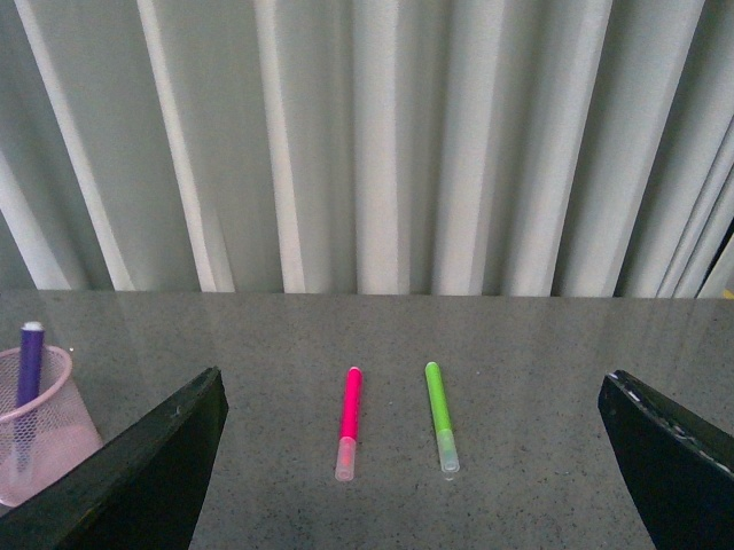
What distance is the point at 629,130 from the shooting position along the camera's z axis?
20.66 inches

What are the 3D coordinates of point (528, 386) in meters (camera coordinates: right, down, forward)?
(0.171, 0.113, 0.485)

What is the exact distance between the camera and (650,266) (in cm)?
61.9

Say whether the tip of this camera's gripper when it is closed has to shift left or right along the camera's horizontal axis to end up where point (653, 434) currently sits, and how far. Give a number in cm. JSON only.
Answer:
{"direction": "right", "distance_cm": 4.4}

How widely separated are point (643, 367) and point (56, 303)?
76.5cm

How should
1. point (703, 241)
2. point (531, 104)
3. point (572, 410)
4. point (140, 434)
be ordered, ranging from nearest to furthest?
point (140, 434), point (572, 410), point (531, 104), point (703, 241)

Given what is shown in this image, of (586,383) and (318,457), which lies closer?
(318,457)

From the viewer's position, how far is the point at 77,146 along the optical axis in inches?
21.38

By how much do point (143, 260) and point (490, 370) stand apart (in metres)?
0.503

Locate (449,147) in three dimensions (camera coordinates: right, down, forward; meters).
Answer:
(0.101, -0.165, 0.565)

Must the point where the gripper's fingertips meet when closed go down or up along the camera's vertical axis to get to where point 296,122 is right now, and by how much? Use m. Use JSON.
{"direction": "up", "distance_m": 0.208}

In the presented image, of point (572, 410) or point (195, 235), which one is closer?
point (572, 410)

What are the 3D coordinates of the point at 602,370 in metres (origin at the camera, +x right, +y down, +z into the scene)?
(0.264, 0.101, 0.509)

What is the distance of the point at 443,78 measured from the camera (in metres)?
0.545

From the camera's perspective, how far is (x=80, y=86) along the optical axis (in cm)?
51.6

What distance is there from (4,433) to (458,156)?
504 mm

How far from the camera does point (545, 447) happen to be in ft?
1.354

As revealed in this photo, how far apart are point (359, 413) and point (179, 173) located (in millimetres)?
367

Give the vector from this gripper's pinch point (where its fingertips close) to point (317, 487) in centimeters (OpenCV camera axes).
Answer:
(-5.0, 15.1, 27.9)

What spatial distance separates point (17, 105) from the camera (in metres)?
0.562

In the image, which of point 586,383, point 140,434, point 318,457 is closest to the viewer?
point 140,434

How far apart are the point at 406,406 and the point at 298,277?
0.869 ft

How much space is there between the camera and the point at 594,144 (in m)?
0.556

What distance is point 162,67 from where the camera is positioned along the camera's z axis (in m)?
0.492

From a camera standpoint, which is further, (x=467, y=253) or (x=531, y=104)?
(x=467, y=253)

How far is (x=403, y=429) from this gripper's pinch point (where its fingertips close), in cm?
35.5

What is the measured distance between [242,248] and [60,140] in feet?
0.885
